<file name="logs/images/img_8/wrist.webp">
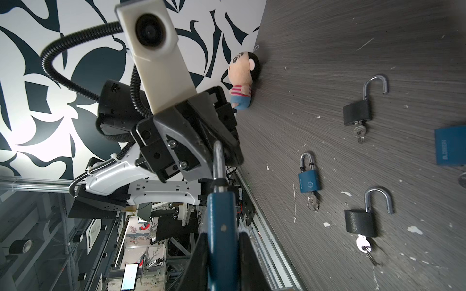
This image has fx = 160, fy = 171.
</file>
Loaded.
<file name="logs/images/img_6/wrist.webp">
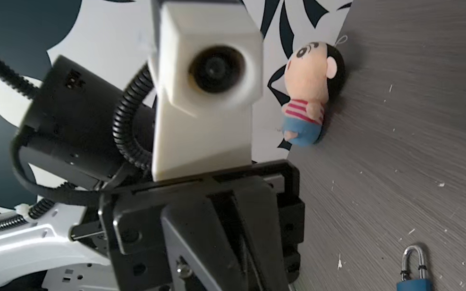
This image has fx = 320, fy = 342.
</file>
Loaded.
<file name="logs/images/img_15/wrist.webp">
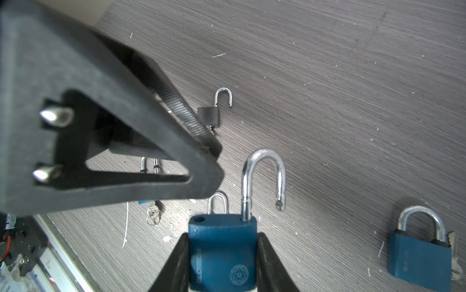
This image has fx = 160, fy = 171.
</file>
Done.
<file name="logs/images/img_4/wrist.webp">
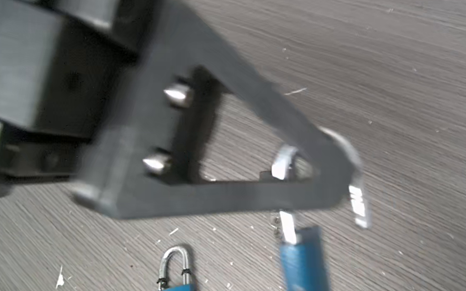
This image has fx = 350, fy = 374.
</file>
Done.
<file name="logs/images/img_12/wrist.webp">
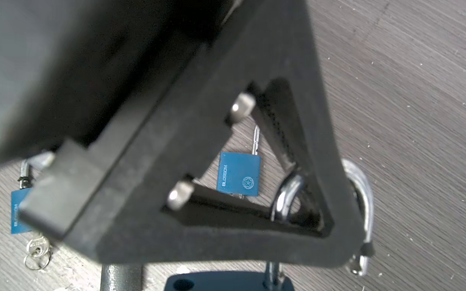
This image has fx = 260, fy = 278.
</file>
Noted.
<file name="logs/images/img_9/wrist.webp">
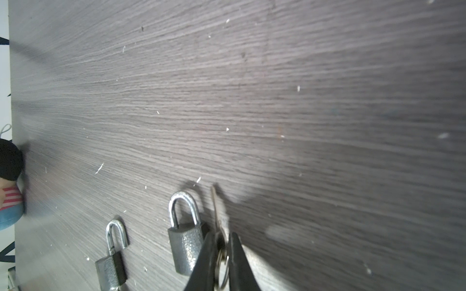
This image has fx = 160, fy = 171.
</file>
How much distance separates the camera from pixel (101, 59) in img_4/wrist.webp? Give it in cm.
10.8

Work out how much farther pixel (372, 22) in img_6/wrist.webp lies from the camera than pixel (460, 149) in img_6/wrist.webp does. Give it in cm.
25.1

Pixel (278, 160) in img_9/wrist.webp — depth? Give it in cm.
8.8

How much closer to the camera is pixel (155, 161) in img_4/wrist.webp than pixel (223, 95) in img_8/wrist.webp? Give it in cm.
6.6

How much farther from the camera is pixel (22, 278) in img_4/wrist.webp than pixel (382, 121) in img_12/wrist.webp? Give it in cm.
14.0

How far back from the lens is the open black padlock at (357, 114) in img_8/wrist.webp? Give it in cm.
23.5

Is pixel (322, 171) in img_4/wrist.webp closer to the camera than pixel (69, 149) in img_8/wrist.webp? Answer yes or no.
yes

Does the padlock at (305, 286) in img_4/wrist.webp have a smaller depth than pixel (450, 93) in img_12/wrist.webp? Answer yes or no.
yes

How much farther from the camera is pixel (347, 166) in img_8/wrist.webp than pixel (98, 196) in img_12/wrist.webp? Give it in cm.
20.5

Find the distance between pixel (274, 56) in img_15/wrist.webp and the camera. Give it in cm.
24.2

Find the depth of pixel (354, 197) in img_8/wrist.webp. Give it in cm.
23.7

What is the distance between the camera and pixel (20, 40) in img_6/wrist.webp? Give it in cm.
65.7

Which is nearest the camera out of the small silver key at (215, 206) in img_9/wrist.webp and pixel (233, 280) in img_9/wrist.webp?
pixel (233, 280) in img_9/wrist.webp

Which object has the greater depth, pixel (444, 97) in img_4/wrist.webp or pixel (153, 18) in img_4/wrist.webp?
pixel (444, 97) in img_4/wrist.webp

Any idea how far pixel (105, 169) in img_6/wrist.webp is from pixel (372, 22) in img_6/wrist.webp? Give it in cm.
50.5

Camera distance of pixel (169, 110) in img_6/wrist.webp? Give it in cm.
13.9

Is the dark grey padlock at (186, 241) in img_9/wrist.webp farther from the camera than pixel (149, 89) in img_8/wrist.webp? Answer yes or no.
no

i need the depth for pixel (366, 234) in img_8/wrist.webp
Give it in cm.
20.8

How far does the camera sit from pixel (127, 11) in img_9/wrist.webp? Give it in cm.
15.2

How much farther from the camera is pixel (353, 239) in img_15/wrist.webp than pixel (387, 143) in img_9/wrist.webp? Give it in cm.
11.6

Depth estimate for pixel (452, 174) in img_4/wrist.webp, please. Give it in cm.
25.5

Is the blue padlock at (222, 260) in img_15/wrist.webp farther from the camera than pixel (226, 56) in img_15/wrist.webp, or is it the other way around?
pixel (226, 56) in img_15/wrist.webp

